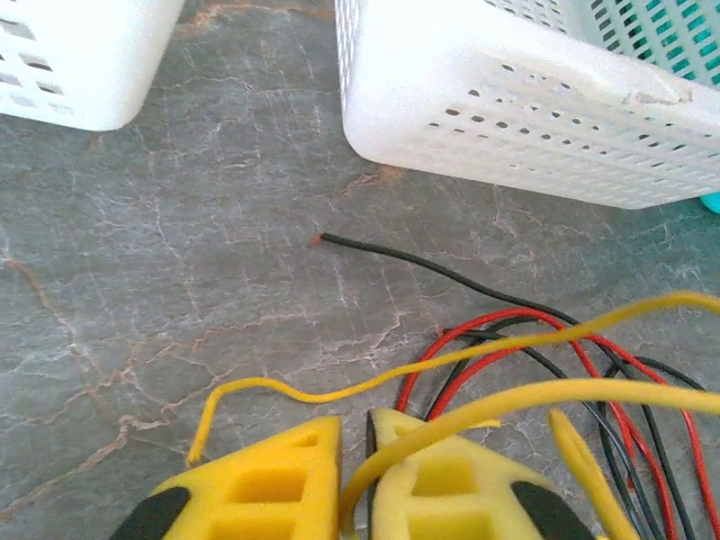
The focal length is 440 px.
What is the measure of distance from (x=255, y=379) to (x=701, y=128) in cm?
15.9

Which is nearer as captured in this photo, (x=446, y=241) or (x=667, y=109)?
(x=667, y=109)

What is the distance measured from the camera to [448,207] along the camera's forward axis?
219 mm

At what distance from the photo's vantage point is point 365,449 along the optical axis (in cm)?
16.0

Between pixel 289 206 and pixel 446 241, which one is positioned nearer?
pixel 289 206

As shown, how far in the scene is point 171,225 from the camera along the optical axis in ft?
0.539

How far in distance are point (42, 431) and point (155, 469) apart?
0.112ft

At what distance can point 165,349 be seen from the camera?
0.148 meters

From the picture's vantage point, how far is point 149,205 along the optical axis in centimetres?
16.4

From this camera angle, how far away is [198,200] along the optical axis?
0.564ft

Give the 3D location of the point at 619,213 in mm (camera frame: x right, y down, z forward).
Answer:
(163, -36, 271)

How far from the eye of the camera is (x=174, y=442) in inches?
5.48

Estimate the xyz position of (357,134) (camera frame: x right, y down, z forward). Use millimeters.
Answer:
(1, -58, 188)

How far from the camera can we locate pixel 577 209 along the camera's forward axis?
25.6cm

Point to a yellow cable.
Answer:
(540,395)

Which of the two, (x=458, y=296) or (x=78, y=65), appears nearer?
(x=78, y=65)

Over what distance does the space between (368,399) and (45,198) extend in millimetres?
135

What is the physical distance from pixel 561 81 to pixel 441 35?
0.033 m
